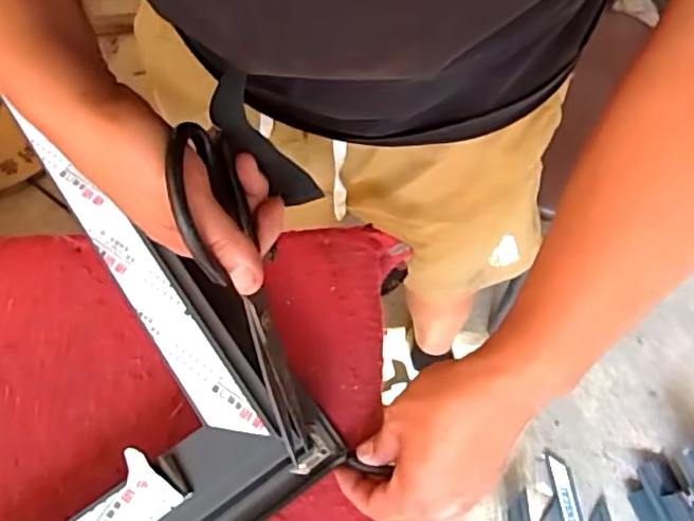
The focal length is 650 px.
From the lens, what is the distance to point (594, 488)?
1.28 m

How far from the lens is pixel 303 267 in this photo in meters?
0.55

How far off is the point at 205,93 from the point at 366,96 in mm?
218

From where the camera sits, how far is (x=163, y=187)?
0.35 metres

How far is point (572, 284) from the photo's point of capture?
35.6 cm

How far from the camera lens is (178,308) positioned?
474mm

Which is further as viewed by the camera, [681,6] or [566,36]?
[566,36]

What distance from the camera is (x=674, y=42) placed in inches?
12.47

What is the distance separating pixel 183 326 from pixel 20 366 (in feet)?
0.53

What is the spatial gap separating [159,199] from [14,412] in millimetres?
274

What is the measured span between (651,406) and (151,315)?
47.40 inches

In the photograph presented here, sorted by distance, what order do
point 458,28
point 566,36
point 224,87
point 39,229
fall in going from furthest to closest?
1. point 39,229
2. point 566,36
3. point 224,87
4. point 458,28

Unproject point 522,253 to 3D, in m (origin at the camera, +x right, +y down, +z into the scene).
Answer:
(0.242, -0.010, 0.896)

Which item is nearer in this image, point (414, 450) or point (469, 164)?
point (414, 450)

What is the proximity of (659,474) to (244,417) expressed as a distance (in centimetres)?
111.5

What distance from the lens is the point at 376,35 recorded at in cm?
31.5

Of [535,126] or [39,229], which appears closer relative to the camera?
[535,126]

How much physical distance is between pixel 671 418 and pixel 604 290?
3.819 feet

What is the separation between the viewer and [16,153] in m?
1.57

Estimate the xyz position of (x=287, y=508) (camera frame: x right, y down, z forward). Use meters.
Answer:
(-0.045, 0.186, 0.486)

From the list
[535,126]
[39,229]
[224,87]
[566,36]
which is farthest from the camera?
[39,229]

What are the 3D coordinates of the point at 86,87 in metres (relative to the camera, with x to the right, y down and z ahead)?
(-0.144, -0.096, 0.359)

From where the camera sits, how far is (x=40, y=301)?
545mm
